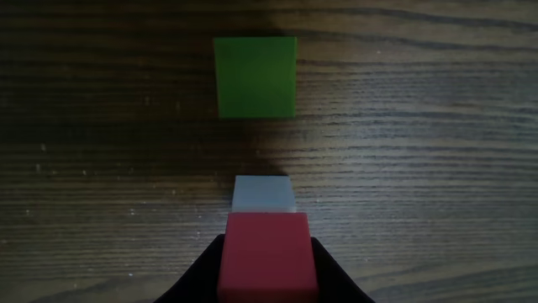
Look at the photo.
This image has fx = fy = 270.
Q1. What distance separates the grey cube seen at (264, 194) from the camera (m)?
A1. 0.115 m.

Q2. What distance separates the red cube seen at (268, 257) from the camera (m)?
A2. 0.078 m.

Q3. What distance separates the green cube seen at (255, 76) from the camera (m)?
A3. 0.088 m.

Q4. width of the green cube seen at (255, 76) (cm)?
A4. 2.5 cm.

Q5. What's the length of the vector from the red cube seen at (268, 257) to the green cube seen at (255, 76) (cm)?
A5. 5.6 cm.

